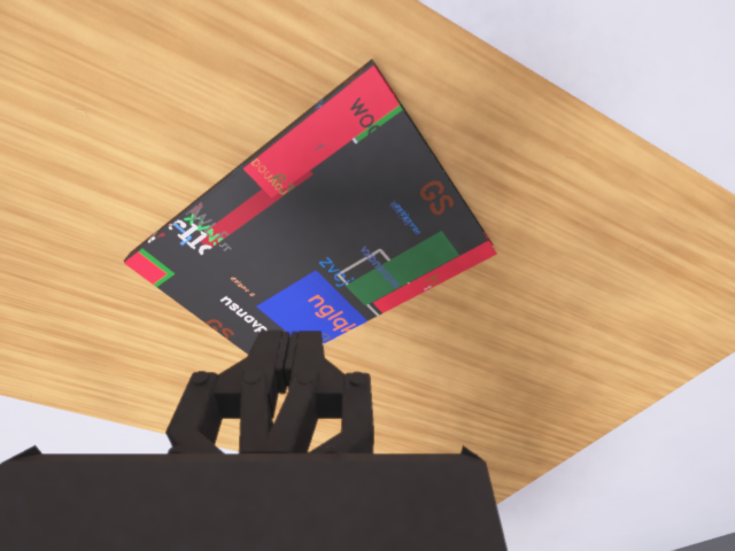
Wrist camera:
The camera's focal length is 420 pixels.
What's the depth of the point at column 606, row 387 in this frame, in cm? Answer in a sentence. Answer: The point at column 606, row 387 has a depth from the camera of 33.2 cm.
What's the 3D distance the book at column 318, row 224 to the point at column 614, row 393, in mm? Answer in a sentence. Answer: The straight-line distance between the book at column 318, row 224 and the point at column 614, row 393 is 279 mm.
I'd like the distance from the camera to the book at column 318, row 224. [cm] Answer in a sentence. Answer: The z-distance from the camera to the book at column 318, row 224 is 22.7 cm.
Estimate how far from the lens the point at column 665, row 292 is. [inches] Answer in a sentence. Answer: Along the camera's viewing axis, the point at column 665, row 292 is 10.6 in out.
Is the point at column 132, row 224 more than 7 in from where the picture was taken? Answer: Yes.
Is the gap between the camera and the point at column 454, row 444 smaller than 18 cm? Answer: No.
